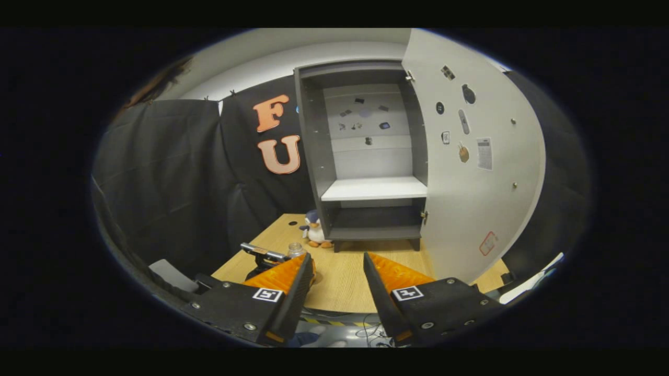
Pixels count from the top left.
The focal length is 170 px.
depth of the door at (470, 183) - 23.4 cm.
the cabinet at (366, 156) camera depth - 85.6 cm.
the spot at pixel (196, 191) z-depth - 90.2 cm.
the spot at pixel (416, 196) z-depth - 55.5 cm.
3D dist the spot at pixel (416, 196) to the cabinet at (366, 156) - 40.2 cm.
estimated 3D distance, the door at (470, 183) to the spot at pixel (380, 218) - 61.9 cm.
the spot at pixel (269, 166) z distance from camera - 118.4 cm.
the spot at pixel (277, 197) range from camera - 128.9 cm.
